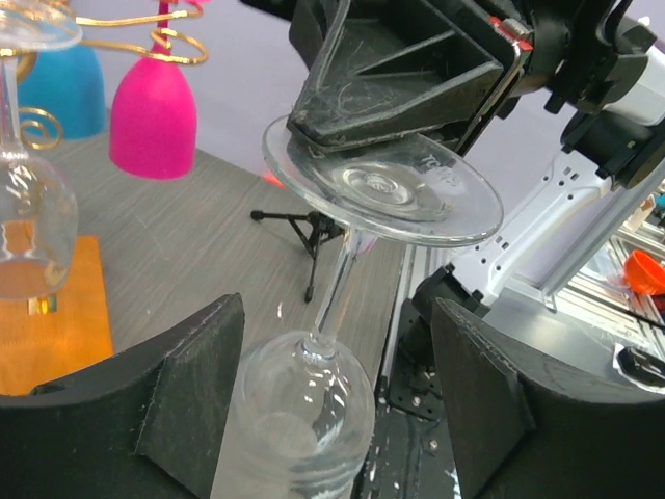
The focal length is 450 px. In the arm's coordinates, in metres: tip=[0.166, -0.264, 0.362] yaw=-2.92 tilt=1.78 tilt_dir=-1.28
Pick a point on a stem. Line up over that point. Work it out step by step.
Stem: at (8, 101)
Where the gripper would land: (334, 305)
Error right in the image ≈ -0.180 m
Error up in the image ≈ 0.140 m
Image right, in the arm's axes = (cos(yaw), sin(yaw)) = (cos(-2.92), sin(-2.92)) = (-0.976, -0.220)
Image up, in the arm's axes = (-sin(yaw), cos(yaw)) = (0.220, -0.976)
Move = error right · image right + error up · image up = -0.180 · (-0.976, -0.220) + 0.140 · (0.220, -0.976) = (0.206, -0.097) m
Goal = tip + move = (0.166, -0.264) + (0.206, -0.097) = (0.372, -0.361) m
Length of the move = √(0.206² + (-0.097)²) = 0.228 m
Lined up to begin with (within 0.02 m)? 0.228 ≥ 0.02, so no
